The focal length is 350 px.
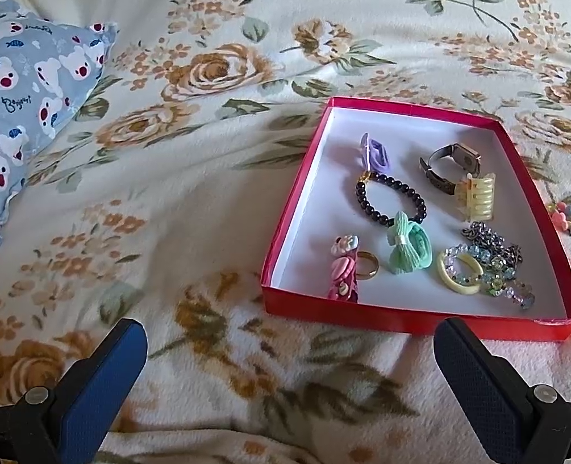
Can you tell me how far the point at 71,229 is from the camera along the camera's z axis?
0.337 meters

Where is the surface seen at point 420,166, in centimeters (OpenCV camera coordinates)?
(13.3, -6.4, 32.3)

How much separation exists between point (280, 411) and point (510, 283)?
7.15 inches

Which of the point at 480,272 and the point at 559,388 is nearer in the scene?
the point at 559,388

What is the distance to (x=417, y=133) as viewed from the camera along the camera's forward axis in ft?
1.230

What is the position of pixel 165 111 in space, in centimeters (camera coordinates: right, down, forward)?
(-18.5, -18.4, 49.3)

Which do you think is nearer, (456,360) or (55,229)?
(456,360)

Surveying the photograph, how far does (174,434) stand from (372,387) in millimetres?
129

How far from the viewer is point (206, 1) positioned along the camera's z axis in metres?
0.499

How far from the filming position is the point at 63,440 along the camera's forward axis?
5.4cm

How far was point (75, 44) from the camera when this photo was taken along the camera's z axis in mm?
496

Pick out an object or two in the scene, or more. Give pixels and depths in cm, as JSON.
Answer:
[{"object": "shallow red tray", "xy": [421, 321], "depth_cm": 18.5}]

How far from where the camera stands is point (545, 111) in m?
0.391

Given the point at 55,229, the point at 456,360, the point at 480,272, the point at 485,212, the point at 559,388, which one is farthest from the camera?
the point at 55,229

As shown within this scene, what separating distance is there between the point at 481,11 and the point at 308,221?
55.3 centimetres

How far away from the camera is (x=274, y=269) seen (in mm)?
226

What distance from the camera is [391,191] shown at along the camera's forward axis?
302 millimetres

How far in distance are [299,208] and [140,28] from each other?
0.521 meters
